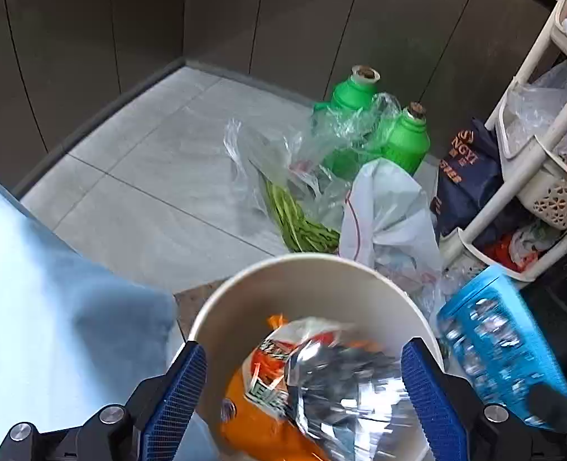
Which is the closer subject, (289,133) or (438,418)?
(438,418)

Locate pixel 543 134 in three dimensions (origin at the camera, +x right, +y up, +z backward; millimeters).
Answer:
(436, 176, -444)

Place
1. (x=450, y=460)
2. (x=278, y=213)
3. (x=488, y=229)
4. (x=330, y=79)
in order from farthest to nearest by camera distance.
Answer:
(x=330, y=79)
(x=278, y=213)
(x=488, y=229)
(x=450, y=460)

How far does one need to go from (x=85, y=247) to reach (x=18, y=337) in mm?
764

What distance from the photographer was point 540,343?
132mm

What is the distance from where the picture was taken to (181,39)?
1.196 m

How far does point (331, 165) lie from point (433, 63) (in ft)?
1.707

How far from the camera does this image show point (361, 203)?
2.327ft

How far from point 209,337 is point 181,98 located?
44.63 inches

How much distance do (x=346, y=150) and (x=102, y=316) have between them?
2.147 feet

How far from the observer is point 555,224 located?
20.60 inches

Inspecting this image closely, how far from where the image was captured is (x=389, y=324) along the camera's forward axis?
0.292 m

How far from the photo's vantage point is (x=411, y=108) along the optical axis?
2.233 ft

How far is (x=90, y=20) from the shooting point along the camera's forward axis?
2.430 ft

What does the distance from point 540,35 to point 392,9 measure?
445mm

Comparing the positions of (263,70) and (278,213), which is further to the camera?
(263,70)

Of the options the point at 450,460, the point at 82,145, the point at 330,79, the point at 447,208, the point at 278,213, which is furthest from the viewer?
the point at 330,79

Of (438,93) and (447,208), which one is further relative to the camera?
(438,93)

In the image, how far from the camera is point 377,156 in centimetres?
72.5

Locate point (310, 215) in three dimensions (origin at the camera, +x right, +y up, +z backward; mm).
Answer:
(67, 38, -870)

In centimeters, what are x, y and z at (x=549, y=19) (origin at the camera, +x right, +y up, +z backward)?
(56.9, 49.2, -47.6)

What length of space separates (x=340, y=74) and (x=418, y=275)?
27.97 inches

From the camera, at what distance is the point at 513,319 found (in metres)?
0.148
